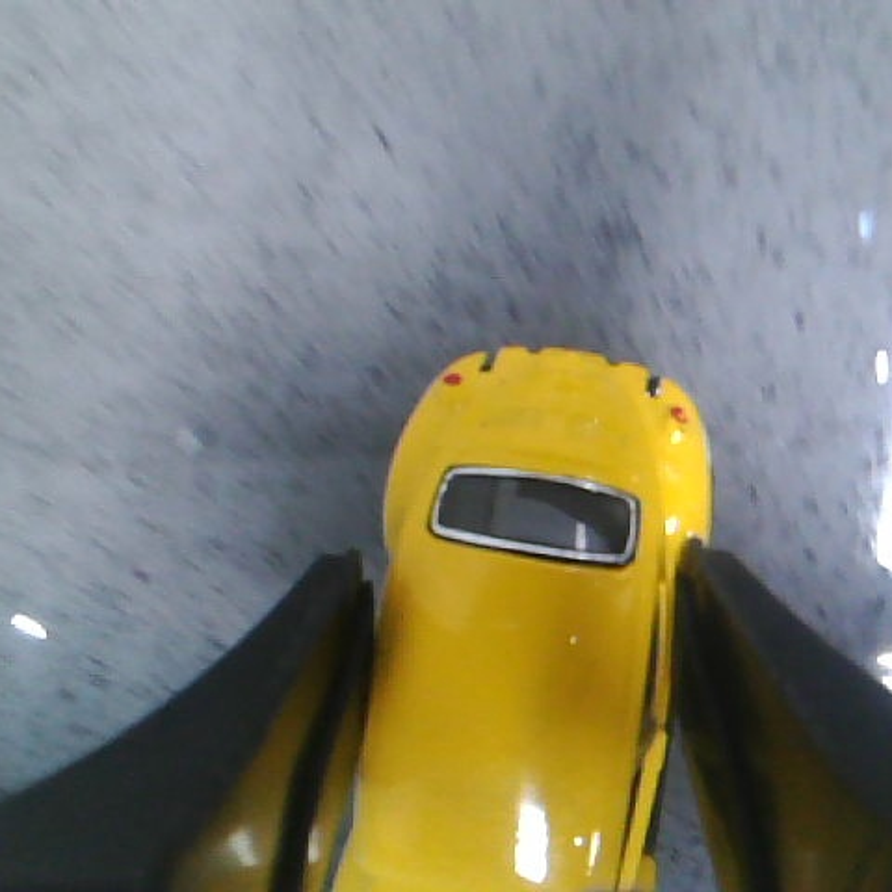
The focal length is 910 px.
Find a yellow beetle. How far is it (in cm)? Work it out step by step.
Position in the image: (547, 500)
Opposite edges: (384, 611), (670, 648)
Span in pixels = sqrt((670 - 384)**2 + (648 - 611)**2) = 288 px
True span ~ 3.6 cm
Distance from the camera = focal length * true span / span in pixels = 910 * 3.6 / 288 = 11.4 cm
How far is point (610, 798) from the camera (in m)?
0.107
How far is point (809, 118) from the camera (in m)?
0.165
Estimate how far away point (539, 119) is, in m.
0.175
